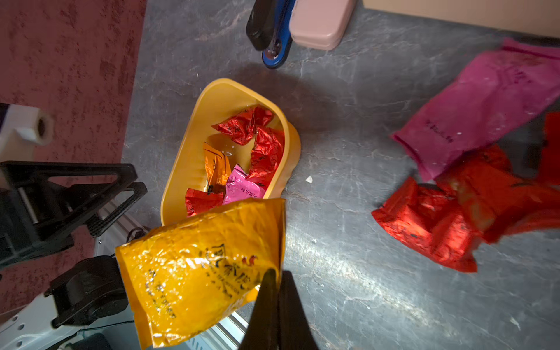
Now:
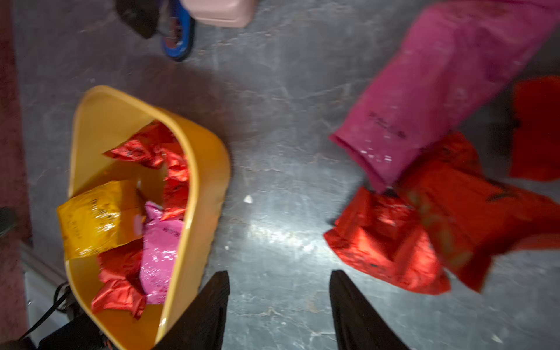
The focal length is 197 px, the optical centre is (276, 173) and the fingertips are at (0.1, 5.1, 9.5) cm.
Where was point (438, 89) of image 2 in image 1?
[482, 110]
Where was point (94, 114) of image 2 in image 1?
[212, 97]
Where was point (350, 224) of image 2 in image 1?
[397, 204]
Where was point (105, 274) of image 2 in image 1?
[190, 211]
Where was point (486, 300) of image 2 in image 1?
[507, 286]
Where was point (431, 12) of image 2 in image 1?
[483, 57]
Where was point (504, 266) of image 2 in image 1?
[525, 258]
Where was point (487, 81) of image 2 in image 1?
[522, 110]
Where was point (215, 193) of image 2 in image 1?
[288, 168]
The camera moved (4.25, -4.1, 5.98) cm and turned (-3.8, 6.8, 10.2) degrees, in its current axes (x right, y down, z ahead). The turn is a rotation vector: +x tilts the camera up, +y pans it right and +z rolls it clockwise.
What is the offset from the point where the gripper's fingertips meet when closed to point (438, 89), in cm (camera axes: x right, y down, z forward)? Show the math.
Match in image 1: (482, 110)
Lens distortion: small
With the camera's turn undone = (482, 110) rotated by (3.8, -6.8, -10.2) degrees = (429, 72)
Shift in y = 72 - 89 = -17 px
Pixels from centre = 72 - 173 = -101 px
Depth = (focal length × move down - pixels from centre × move ahead) / shift = (197 × (-4.1) - (-101) × 5.98) / (-17) = (-807.7 - (-603.98)) / (-17) = -203.72 / (-17) = 12.0 cm
Right of the camera ≈ 9.9 cm
Down from the camera ≈ -4.8 cm
From the fingertips = (right, down, depth) - fingertips = (9.9, -4.8, 12.0) - (0.1, 5.1, 9.5) = (9.8, -9.9, 2.5) cm
Between the fingers? no
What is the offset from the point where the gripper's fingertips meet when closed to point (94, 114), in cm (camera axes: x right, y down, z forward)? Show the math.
Match in image 1: (212, 97)
Lens distortion: small
With the camera's turn undone = (212, 97) rotated by (3.8, -6.8, -10.2) degrees = (168, 93)
Shift in x = 168 - 94 = 74 px
Pixels from centre = 168 - 276 = -108 px
Depth = (focal length × move right - pixels from centre × move ahead) / shift = (197 × 4.25 - (-108) × 5.98) / 74 = (837.25 - (-645.84)) / 74 = 1483.09 / 74 = 20.0 cm
Right of the camera ≈ -18.6 cm
Down from the camera ≈ -5.6 cm
From the fingertips = (right, down, depth) - fingertips = (-18.6, -5.6, 20.0) - (0.1, 5.1, 9.5) = (-18.7, -10.7, 10.5) cm
Between the fingers? no
